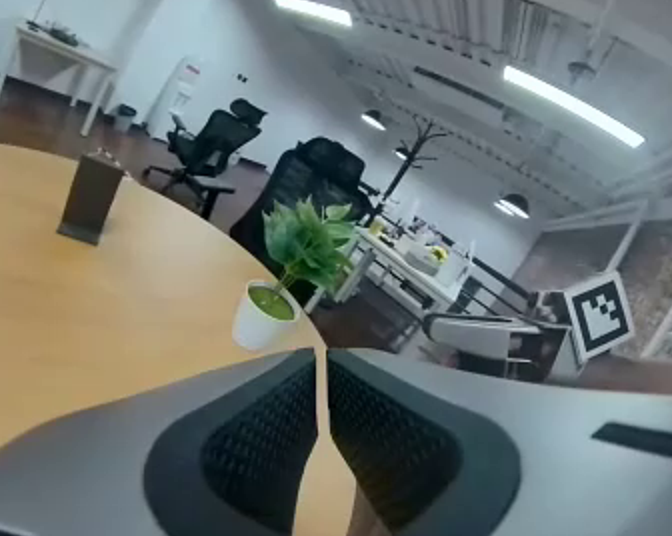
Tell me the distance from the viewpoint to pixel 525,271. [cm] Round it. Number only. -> 519
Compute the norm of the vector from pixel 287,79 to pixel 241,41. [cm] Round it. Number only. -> 132
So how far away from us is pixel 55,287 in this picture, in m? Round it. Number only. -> 0.37
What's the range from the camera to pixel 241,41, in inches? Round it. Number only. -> 142
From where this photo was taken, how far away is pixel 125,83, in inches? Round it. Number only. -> 105
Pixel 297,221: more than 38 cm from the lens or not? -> Yes.
